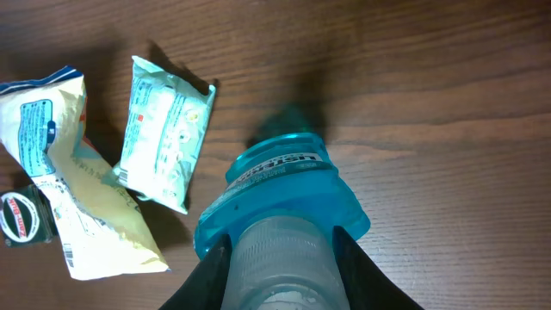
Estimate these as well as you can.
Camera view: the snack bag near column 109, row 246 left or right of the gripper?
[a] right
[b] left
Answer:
b
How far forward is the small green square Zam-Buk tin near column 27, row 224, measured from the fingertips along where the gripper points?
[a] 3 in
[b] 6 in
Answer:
b
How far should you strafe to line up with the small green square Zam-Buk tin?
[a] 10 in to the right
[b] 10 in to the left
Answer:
b
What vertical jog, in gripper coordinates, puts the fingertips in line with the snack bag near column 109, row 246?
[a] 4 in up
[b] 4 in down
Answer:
b
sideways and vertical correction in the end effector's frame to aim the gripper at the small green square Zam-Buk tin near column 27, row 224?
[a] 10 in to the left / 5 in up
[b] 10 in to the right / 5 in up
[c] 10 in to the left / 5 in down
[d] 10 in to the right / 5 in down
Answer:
c
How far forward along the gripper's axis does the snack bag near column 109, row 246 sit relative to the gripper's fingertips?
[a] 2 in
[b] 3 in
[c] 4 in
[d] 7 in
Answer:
c
